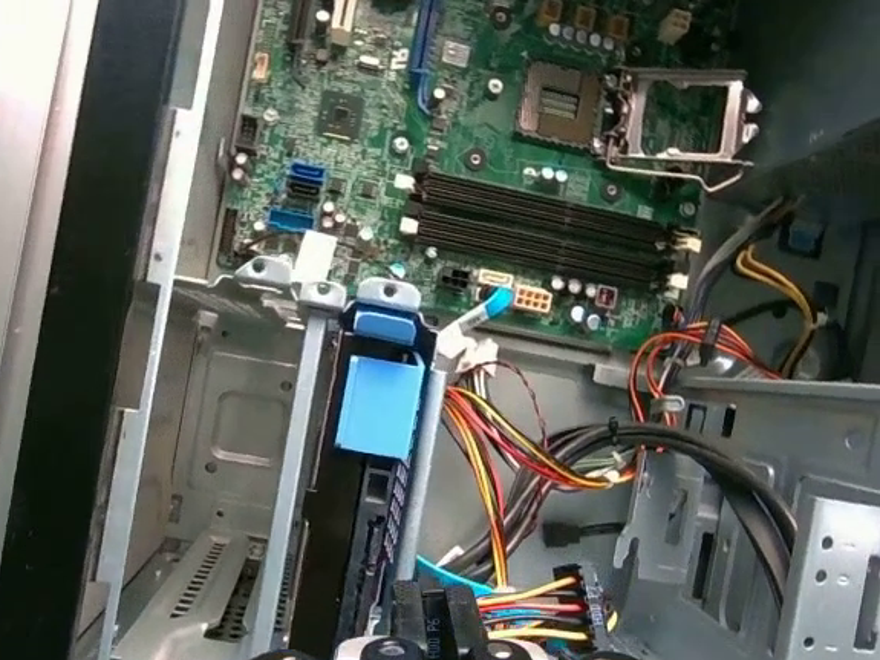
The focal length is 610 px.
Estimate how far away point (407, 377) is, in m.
0.168
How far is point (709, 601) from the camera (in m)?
0.329
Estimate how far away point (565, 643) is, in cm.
16.2
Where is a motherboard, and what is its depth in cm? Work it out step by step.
Pixel: (429, 133)
Edges: (245, 111), (690, 179)
Size in pixels = √((690 - 245)² + (179 - 111)²) = 450 px
Physical size ≈ 22.8 cm
Depth = focal length × physical size / size in pixels = 610 × 22.8 / 450 = 30.9 cm
